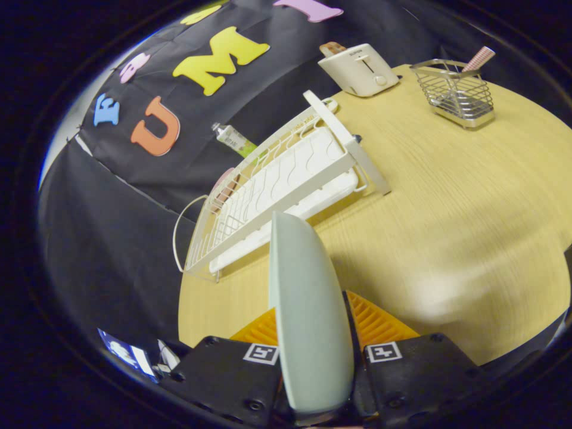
<question>Which object lies further away from the lens, point (386, 334) or point (241, 289)?</question>
<answer>point (241, 289)</answer>
<question>Which object lies further away from the lens, point (286, 158) or point (380, 223)?</question>
<answer>point (286, 158)</answer>
<question>Which object lies further away from the lens, point (403, 104) or point (220, 169)?</question>
<answer>point (220, 169)</answer>
<question>How far does point (168, 229) lie from the point of view of this shot (cm)? Leave out the unit.</question>
<answer>92.5</answer>
